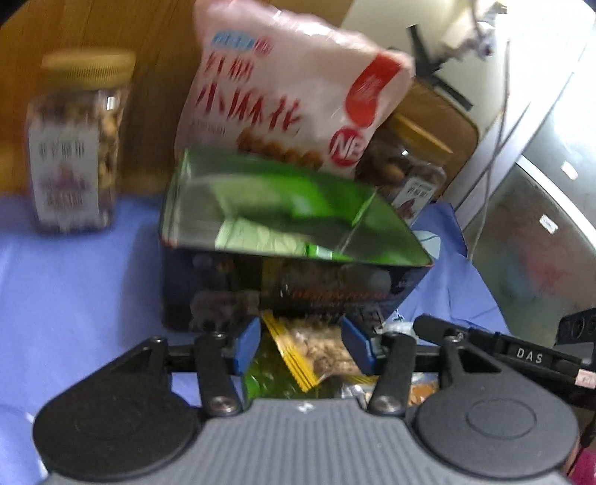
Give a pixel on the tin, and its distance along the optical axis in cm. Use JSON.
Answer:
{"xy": [283, 295], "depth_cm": 18.0}

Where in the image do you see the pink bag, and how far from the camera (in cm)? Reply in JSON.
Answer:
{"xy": [291, 93], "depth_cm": 21.2}

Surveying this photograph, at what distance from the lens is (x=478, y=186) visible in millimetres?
489

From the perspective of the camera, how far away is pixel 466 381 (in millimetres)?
63

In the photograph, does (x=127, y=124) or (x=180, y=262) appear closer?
(x=180, y=262)

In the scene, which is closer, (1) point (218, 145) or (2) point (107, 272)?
(2) point (107, 272)

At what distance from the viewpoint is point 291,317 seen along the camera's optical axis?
199 mm

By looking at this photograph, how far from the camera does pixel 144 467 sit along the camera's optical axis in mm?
35

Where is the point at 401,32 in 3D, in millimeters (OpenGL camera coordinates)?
(124, 287, -254)

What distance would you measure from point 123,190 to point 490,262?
0.63m

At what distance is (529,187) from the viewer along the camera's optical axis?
39.9 centimetres

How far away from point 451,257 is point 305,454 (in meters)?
0.45

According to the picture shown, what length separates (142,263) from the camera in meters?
0.20

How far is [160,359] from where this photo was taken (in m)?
0.08

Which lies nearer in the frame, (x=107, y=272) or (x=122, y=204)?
(x=107, y=272)

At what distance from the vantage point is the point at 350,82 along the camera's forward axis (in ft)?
0.76

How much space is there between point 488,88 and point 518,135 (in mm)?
115

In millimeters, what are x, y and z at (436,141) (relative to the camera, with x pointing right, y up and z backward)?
(162, 141, -295)

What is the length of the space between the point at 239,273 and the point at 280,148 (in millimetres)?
139
